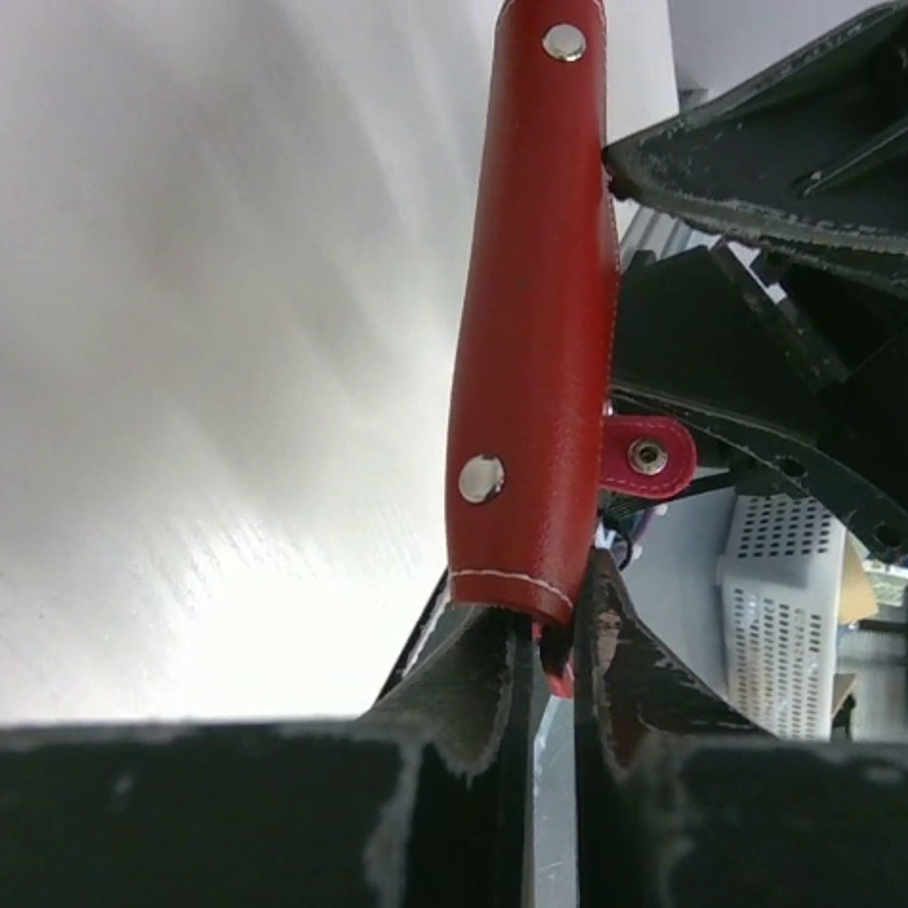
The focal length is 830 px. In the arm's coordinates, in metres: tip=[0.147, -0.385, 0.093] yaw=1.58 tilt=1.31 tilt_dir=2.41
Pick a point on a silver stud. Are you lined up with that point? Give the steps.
Silver stud: at (485, 468)
Going straight down, the gripper lands at: (191, 534)
Error right in the image ≈ -0.036 m, after correcting for the viewing angle (in raw pixels, the point is right of the landing spot)
Error up in the image ≈ 0.021 m
Image right, in the arm's axes = (cos(yaw), sin(yaw)) = (cos(1.58), sin(1.58)) = (-0.009, 1.000)
Image up, in the arm's axes = (-sin(yaw), cos(yaw)) = (-1.000, -0.009)
Move = error right * image right + error up * image up = -0.036 * (-0.009, 1.000) + 0.021 * (-1.000, -0.009) = (-0.021, -0.036) m
New position = tip + move = (0.147, -0.385) + (-0.021, -0.036) = (0.126, -0.421) m
Length of the move = sqrt((-0.021)^2 + (-0.036)^2) = 0.042 m
Lined up (within 0.02 m)? 0.042 >= 0.02, so no
